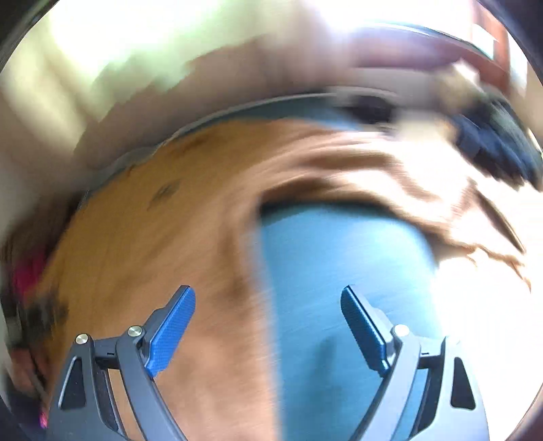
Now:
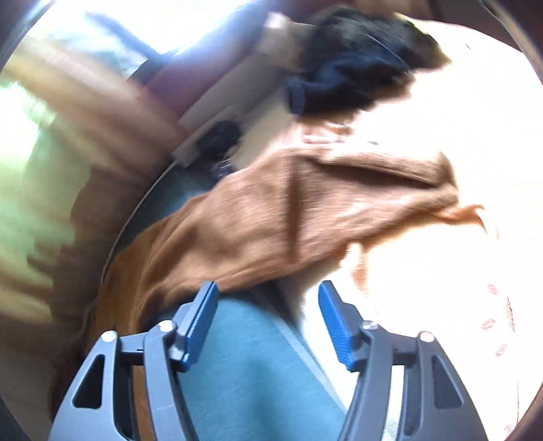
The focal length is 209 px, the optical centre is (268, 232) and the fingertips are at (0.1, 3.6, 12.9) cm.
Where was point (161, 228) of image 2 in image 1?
[326, 132]
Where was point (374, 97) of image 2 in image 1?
[500, 176]
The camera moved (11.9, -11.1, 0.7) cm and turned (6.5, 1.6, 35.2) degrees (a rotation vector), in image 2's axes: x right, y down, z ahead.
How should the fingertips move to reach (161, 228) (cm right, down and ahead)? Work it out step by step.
In image 1: (326, 132)
Lens distortion: too large to triangulate
Depth ≈ 23.0 cm
Right of the camera ≈ -13.0 cm
Down from the camera ≈ -0.5 cm
Offset = (right, down, depth) - fingertips = (-13.0, -0.5, 23.0) - (0.1, 3.6, 12.9) = (-13.1, -4.1, 10.1) cm
Would closing now pinch that exact spot? no
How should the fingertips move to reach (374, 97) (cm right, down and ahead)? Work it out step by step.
In image 1: (500, 176)
Lens distortion: too large to triangulate
Depth ≈ 20.0 cm
Right of the camera ≈ 13.5 cm
Down from the camera ≈ -17.3 cm
Offset = (right, down, depth) - fingertips = (13.5, -17.3, 20.0) - (0.1, 3.6, 12.9) = (13.4, -20.9, 7.1) cm
Would closing now pinch that exact spot? no
